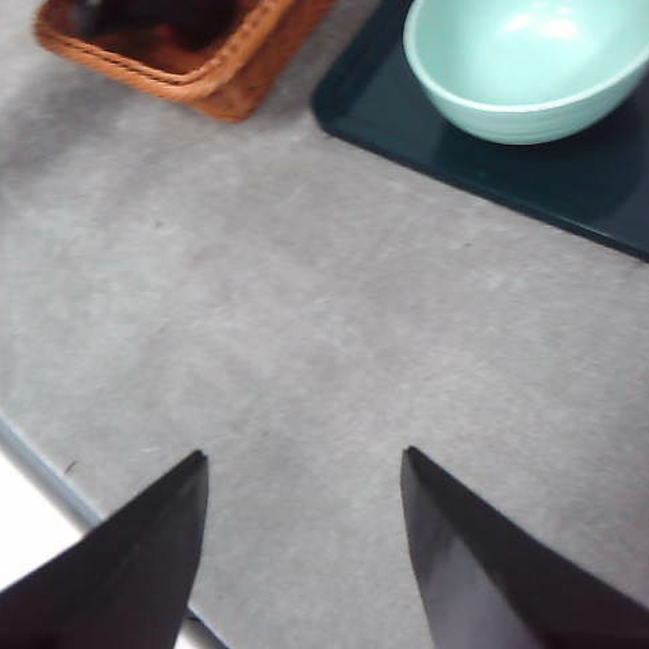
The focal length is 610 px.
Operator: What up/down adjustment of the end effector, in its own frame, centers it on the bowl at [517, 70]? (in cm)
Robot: Up 8.0 centimetres.
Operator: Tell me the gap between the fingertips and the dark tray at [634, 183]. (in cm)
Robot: 25.8 centimetres.
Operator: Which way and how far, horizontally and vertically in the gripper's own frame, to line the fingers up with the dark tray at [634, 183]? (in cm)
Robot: Right 16.2 centimetres and up 2.8 centimetres.
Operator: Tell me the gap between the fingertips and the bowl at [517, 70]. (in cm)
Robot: 30.4 centimetres.
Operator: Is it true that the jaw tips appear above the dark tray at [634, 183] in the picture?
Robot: No.
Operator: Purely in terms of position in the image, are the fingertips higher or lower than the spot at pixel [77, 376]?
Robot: Lower.
